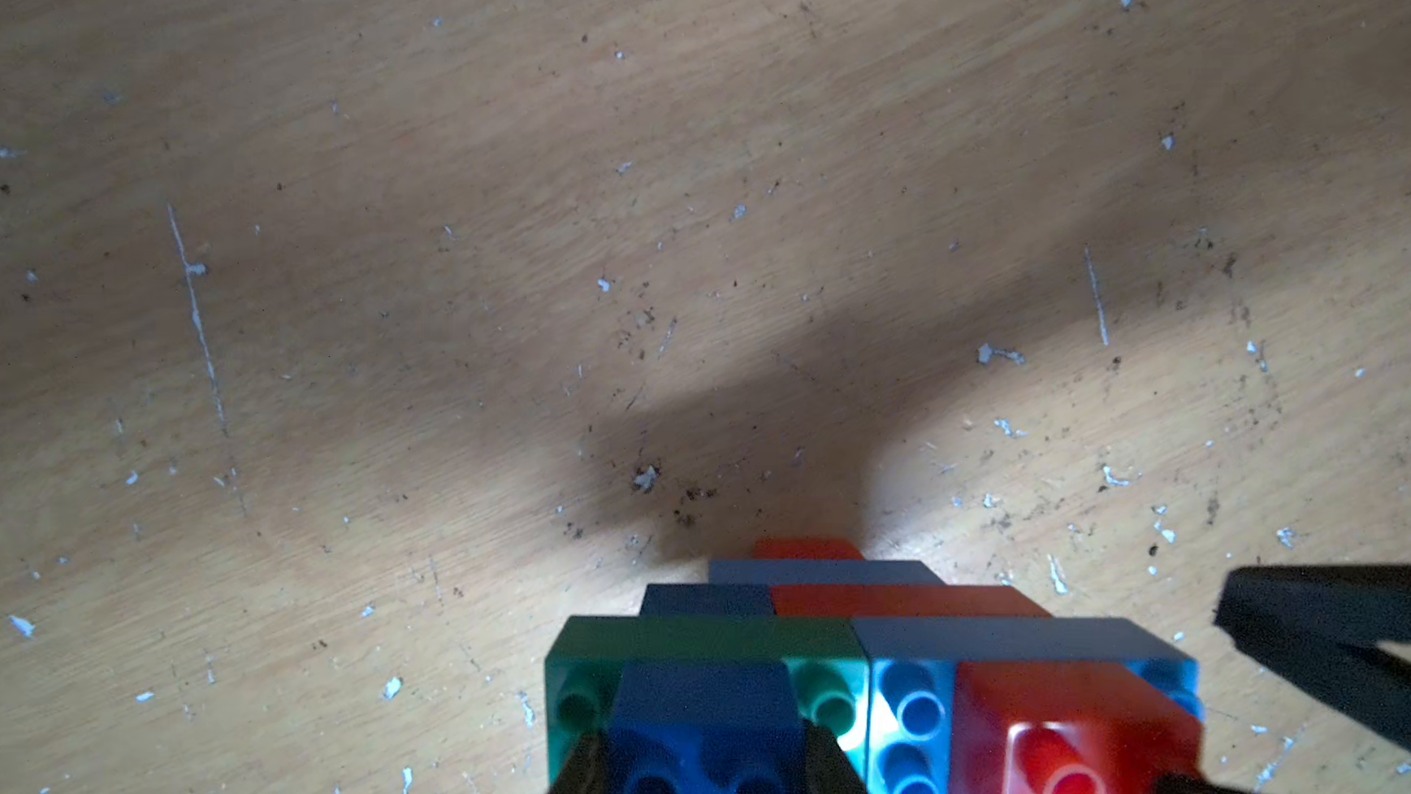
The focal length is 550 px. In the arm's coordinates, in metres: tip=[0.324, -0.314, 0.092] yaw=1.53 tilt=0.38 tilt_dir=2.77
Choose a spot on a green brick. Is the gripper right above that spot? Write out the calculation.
Green brick: pixel (597, 646)
Where the gripper would land: (695, 754)
Gap right in the image: about -0.017 m
Gap up in the image: about 0.015 m
Image right, in the arm's axes = (cos(yaw), sin(yaw)) = (cos(1.53), sin(1.53)) = (0.041, 0.999)
Image up, in the arm's axes = (-sin(yaw), cos(yaw)) = (-0.999, 0.041)
Move = gap right * image right + gap up * image up = -0.017 * (0.041, 0.999) + 0.015 * (-0.999, 0.041) = (-0.016, -0.016) m
Target = tip + move = (0.324, -0.314) + (-0.016, -0.016) = (0.308, -0.330) m
Distance to move = sqrt((-0.016)^2 + (-0.016)^2) = 0.023 m
Lined up (within 0.02 m)? 0.023 >= 0.02, so no
